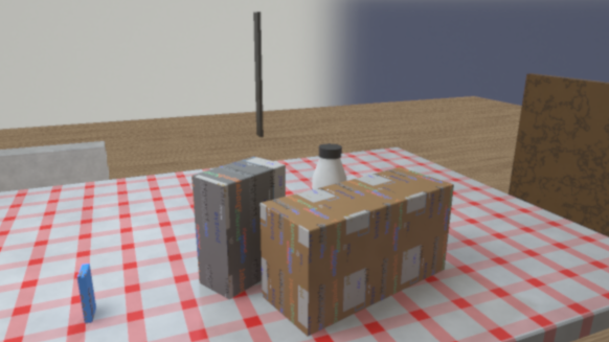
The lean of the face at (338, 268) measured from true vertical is 0 degrees.
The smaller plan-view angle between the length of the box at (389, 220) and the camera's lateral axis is 37 degrees.
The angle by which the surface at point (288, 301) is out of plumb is 0 degrees.
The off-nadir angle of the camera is 72 degrees.
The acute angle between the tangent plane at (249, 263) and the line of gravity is 0 degrees.
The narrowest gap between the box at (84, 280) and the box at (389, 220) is 17.4 centimetres.
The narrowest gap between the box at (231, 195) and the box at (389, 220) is 2.4 centimetres.
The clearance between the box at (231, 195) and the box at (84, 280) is 11.0 centimetres.
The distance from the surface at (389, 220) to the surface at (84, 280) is 30.9 centimetres.
